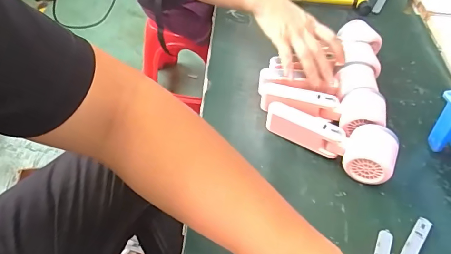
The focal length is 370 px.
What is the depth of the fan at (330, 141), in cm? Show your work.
Opposite edges: (266, 127), (396, 158)
True span ≈ 17.3 cm
Span in pixels = √((396 − 266)² + (158 − 127)²) = 134 px
Distance = focal length × true span ÷ span in pixels = 370 × 17.3 ÷ 134 = 47.8 cm
